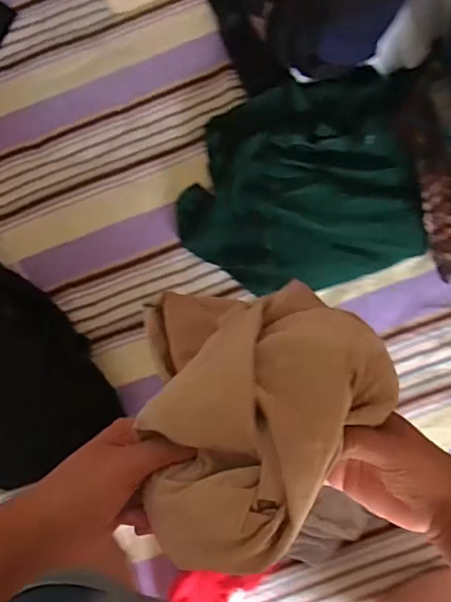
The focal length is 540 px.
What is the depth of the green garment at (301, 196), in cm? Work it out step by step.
Opposite edges: (175, 202), (420, 202)
Physical span ~ 35.6 cm
Span in the image = 420 - 175 = 245 px
Depth = focal length * physical span / span in the image = 540 * 35.6 / 245 = 78.5 cm
